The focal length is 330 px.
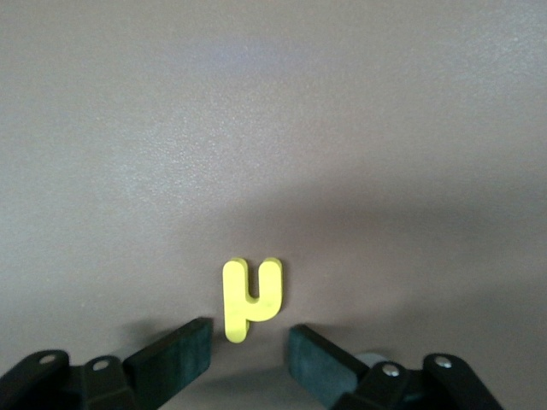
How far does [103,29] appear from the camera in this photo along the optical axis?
0.141 m

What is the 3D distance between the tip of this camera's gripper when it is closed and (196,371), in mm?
42

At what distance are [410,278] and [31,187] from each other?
6.72 inches

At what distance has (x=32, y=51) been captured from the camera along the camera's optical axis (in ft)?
0.474

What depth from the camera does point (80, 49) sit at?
0.142 m

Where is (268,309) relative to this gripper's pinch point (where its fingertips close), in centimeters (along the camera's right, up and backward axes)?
(0.8, 1.7, 2.8)

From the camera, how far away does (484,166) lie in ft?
0.423

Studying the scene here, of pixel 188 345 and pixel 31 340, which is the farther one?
pixel 31 340

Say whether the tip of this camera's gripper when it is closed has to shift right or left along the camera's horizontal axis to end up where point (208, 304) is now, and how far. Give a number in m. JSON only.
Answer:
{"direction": "left", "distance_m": 0.018}

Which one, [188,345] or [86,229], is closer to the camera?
[188,345]

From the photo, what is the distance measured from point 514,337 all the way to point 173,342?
0.441 feet

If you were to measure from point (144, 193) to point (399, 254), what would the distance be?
0.362 feet

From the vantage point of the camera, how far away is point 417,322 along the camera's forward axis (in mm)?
135

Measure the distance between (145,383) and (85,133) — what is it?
106 millimetres

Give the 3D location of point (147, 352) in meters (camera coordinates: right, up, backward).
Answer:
(-0.045, -0.051, -0.115)

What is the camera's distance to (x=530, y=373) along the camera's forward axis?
0.132 meters

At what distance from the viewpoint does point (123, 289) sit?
5.78 inches

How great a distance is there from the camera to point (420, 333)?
0.135 meters

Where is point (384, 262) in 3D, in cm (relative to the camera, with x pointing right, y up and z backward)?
(4.4, -2.3, -13.5)

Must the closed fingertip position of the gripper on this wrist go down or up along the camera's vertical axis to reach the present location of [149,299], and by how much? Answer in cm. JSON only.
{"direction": "up", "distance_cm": 1.9}

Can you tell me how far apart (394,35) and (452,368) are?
12.1cm

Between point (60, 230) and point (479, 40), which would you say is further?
point (60, 230)

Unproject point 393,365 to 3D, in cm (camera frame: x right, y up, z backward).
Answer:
(3.9, -5.2, -10.7)

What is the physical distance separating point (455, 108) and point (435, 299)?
0.077m

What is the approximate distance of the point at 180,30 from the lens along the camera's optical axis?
138 millimetres
